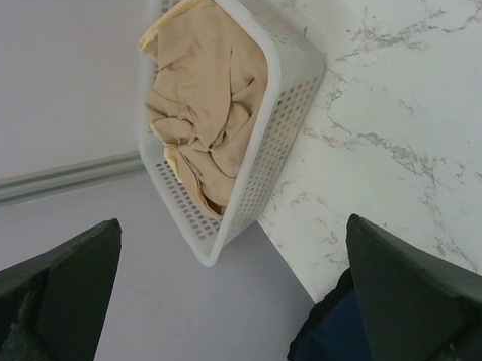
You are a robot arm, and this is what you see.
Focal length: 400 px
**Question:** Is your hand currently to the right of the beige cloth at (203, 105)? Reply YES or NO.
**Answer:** YES

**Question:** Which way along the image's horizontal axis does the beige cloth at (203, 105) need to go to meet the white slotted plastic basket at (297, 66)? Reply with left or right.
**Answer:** right

